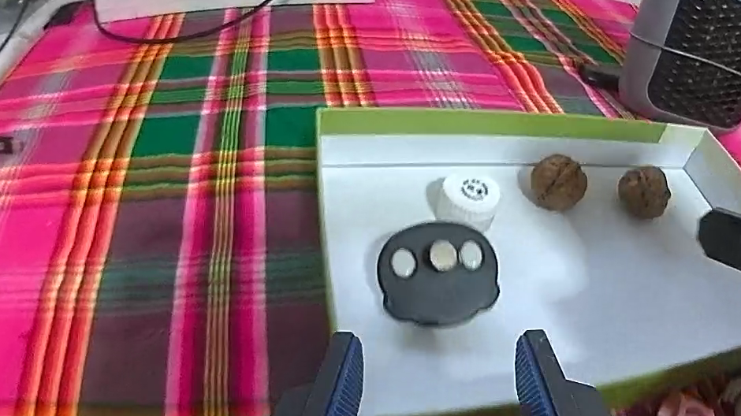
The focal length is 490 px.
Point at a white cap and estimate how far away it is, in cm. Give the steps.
Position in the image: (467, 198)
Endpoints: (440, 192), (497, 207)
Span in pixels = √((497 − 440)² + (207 − 192)²) = 59 px
Real span ≈ 2.6 cm
Distance = focal length × real span / span in pixels = 490 × 2.6 / 59 = 21.6 cm
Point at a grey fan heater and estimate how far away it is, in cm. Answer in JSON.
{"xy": [707, 31], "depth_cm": 27.4}
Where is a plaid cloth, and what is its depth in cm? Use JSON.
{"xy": [98, 295], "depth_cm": 16.2}
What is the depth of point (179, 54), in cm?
29.3
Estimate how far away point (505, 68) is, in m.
0.343
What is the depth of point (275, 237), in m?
0.201
